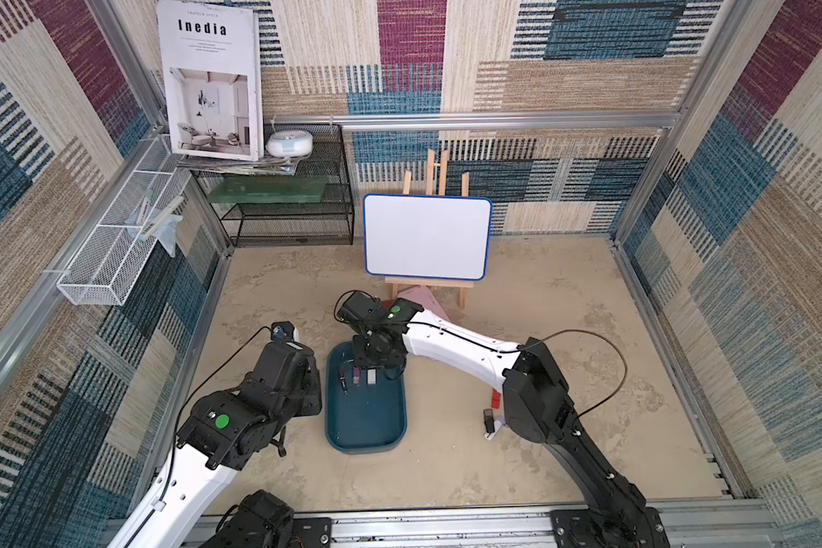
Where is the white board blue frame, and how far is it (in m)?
(457, 245), 0.975 m
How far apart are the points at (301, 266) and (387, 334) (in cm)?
58.9
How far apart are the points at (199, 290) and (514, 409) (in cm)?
93.2
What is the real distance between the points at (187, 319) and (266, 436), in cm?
70.4
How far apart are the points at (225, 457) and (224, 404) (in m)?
0.063
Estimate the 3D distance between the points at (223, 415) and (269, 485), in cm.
43.5
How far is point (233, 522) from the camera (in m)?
0.619
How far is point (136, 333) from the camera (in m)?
0.865
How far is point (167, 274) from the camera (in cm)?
98.5
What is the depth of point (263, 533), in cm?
62.2
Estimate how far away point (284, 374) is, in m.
0.525
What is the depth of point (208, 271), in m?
1.185
